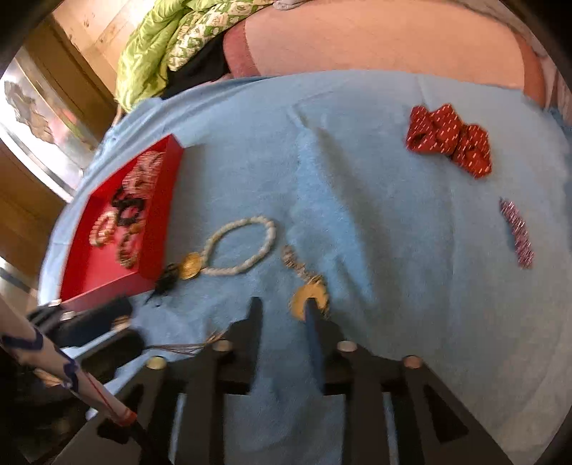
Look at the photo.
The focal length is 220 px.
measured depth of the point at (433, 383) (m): 0.05
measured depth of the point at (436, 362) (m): 0.09
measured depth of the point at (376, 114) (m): 0.21
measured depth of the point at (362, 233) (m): 0.14
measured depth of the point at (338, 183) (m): 0.17
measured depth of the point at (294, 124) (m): 0.24
